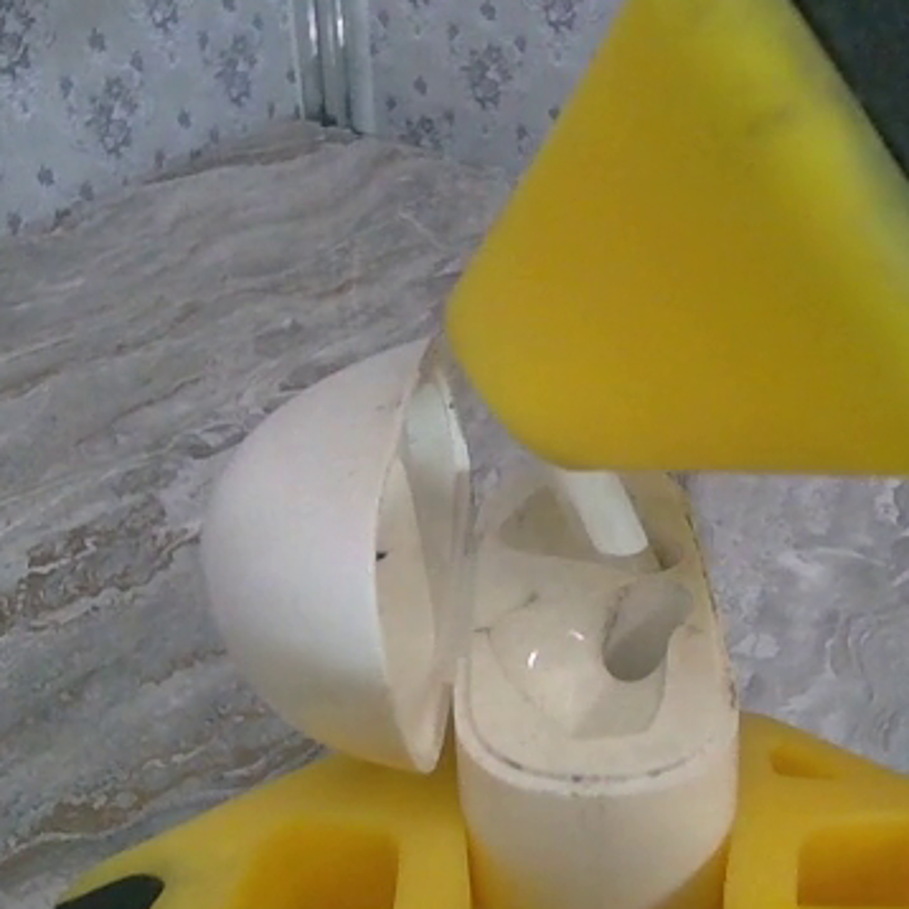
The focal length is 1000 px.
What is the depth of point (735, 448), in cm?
6.2
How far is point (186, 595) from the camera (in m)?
0.345
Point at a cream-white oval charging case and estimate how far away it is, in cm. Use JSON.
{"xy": [333, 531], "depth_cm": 6.2}
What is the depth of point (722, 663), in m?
0.073
